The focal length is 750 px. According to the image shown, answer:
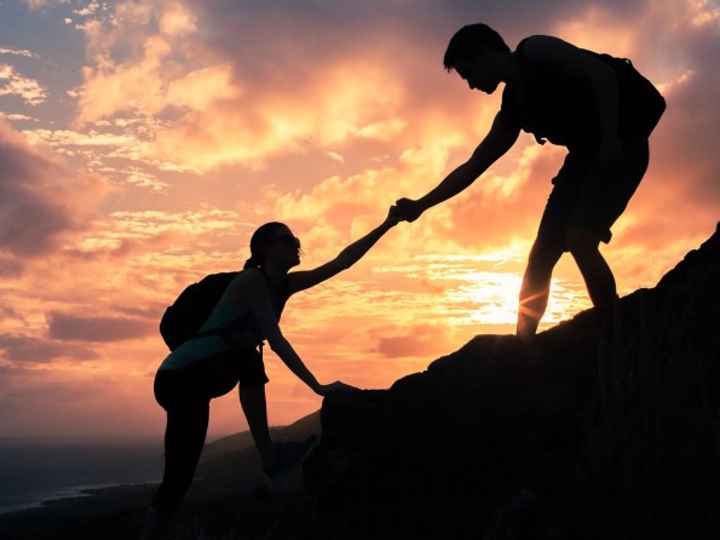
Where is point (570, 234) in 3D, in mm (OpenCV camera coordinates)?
(1507, -255, 5418)

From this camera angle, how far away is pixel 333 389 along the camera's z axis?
216 inches

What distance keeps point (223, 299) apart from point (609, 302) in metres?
2.88

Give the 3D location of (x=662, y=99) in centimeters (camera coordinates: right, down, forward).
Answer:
(226, -127, 566)

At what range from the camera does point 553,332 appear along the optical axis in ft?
21.6

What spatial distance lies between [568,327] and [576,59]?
2322 mm

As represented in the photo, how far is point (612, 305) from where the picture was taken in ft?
18.9

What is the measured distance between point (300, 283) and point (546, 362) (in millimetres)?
2061

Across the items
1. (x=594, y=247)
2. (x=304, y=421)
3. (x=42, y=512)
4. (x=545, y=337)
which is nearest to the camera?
(x=594, y=247)

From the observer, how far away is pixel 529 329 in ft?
20.4

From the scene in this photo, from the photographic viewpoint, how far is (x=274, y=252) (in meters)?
5.57

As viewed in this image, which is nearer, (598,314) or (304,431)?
(598,314)

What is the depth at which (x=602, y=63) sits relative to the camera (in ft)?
17.5

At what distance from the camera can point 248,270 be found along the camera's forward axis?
5409 mm

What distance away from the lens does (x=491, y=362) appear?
249 inches

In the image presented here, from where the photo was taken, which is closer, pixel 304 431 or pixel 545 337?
pixel 545 337

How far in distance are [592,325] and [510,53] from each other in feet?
7.59

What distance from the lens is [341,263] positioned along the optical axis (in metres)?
6.40

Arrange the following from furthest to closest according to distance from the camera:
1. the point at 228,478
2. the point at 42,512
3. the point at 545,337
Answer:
the point at 42,512, the point at 228,478, the point at 545,337

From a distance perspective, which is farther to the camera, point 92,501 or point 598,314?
point 92,501

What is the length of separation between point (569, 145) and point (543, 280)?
108 centimetres

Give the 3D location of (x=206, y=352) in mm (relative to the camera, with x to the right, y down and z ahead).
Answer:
(-1093, 590, 5329)

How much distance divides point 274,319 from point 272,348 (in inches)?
8.1
